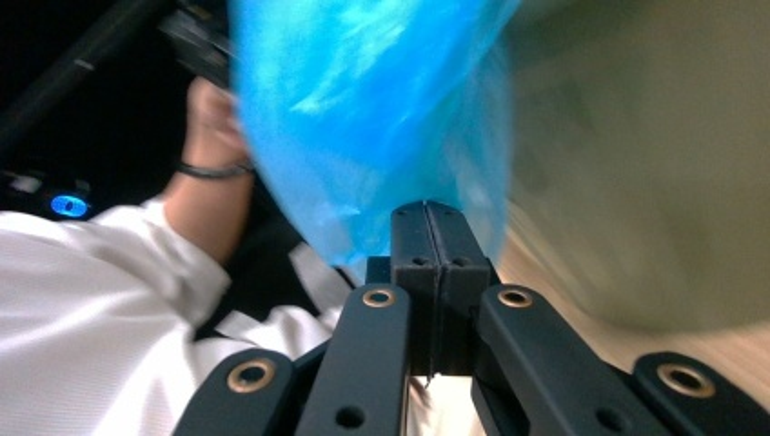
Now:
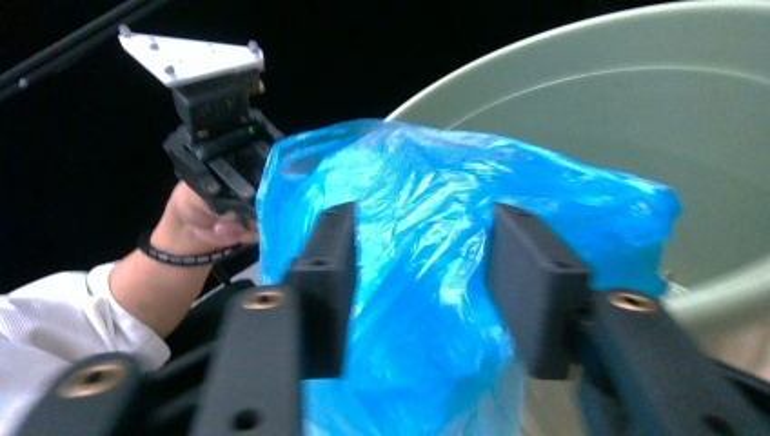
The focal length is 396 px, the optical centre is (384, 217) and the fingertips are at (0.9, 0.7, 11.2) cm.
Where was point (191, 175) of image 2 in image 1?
[199, 55]
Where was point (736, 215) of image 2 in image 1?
out of view
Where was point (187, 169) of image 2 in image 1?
[194, 50]
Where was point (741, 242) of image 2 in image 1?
out of view
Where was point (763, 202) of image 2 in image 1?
out of view
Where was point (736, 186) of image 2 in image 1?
out of view
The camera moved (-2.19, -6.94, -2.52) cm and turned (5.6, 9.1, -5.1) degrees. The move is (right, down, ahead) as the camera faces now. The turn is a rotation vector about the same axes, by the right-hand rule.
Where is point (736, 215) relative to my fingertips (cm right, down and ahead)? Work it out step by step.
Same point in image 1: out of view, so can't triangulate
Depth by eye ≈ 20.1 cm
Right of the camera ≈ 18.1 cm
Down from the camera ≈ -0.1 cm
Offset = (right, down, depth) − fingertips = (18.1, -0.1, 20.1) − (0.9, 0.7, 11.2) = (17.2, -0.8, 8.9) cm
Between the fingers? no
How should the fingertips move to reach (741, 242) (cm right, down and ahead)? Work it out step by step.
Same point in image 1: out of view, so can't triangulate
Depth by eye ≈ 20.2 cm
Right of the camera ≈ 18.4 cm
Down from the camera ≈ 1.3 cm
Offset = (right, down, depth) − fingertips = (18.4, 1.3, 20.2) − (0.9, 0.7, 11.2) = (17.5, 0.6, 9.0) cm
Between the fingers? no
